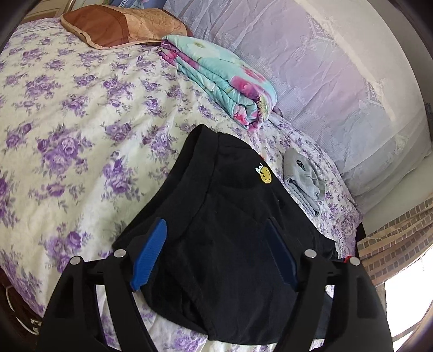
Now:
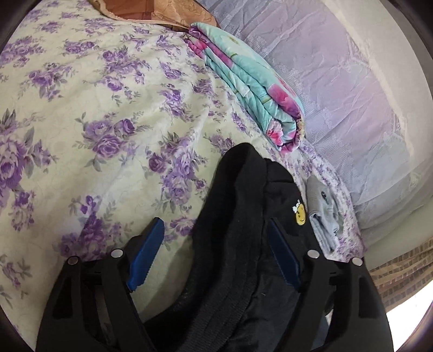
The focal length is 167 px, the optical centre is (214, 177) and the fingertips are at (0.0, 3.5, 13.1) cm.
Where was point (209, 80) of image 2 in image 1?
[179, 85]
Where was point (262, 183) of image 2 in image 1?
[214, 148]
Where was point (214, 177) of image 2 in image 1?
[183, 147]
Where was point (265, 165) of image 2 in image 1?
[217, 136]
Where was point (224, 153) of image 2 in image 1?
[189, 133]
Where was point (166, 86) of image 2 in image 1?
[147, 98]
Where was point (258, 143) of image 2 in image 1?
[222, 125]
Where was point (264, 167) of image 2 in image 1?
[216, 138]
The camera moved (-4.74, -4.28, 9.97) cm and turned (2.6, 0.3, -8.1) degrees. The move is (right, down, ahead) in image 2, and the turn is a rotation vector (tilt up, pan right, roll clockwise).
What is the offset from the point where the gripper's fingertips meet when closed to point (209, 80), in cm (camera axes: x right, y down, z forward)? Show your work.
In image 1: (179, 85)
Lens distortion: too large to triangulate
Depth by eye: about 26.9 cm
Right of the camera: about -1.0 cm
Down from the camera: about -18.0 cm
From the fingertips = (right, down, depth) - fingertips = (-1.0, -18.0, 26.9) - (0.0, 3.5, 13.1) = (-1.0, -21.5, 13.8) cm
Would the fingertips close on that exact spot? no
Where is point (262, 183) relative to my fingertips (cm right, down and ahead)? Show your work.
In image 1: (214, 148)
Lens distortion: small
Corrected for the turn = (214, 148) rotated by (-2.6, -0.3, 8.1) degrees = (217, 156)
Disparity in x = 217 - 262 = -45 px
Pixels from centre = 217 - 214 = 3 px
Depth = (focal length * move right - pixels from centre * move ahead) / disparity = (167 * (-4.74) - 3 * 9.97) / (-45) = (-791.58 - 29.91) / (-45) = -821.49 / (-45) = 18.3 cm
Right of the camera: about 5.4 cm
Down from the camera: about 0.6 cm
From the fingertips = (right, down, depth) - fingertips = (5.4, 0.6, 18.3) - (0.0, 3.5, 13.1) = (5.4, -2.9, 5.2) cm
Would the fingertips close on that exact spot? no
